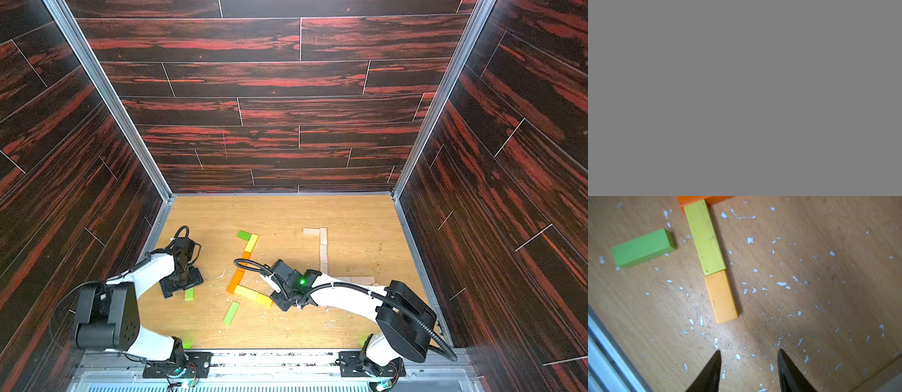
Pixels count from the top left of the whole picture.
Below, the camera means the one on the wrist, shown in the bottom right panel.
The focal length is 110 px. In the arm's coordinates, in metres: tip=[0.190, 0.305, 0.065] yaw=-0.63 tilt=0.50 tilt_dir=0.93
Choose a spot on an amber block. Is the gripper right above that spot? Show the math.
Amber block: at (722, 297)
Going straight down, the gripper lands at: (746, 333)
Error right in the image ≈ -0.031 m
Error up in the image ≈ 0.047 m
Image right, in the arm's axes = (cos(yaw), sin(yaw)) = (cos(-0.63), sin(-0.63)) = (0.808, -0.589)
Image up, in the arm's axes = (-sin(yaw), cos(yaw)) = (0.589, 0.808)
Move = error right × image right + error up × image up = -0.031 × (0.808, -0.589) + 0.047 × (0.589, 0.808) = (0.003, 0.056) m
Goal = tip + move = (0.190, 0.305) + (0.003, 0.056) = (0.193, 0.361) m
Distance to move = √(0.003² + 0.056²) = 0.056 m
Lined up (within 0.02 m)? 0.056 ≥ 0.02, so no
